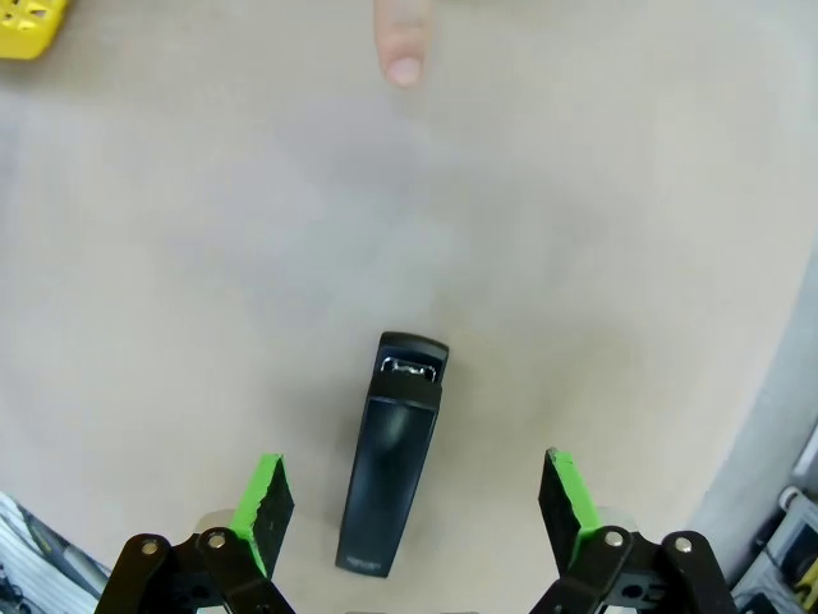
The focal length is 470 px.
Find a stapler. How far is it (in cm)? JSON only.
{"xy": [394, 456], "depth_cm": 17.4}
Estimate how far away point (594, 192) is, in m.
0.201
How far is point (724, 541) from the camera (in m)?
1.254
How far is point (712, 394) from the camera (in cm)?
21.6
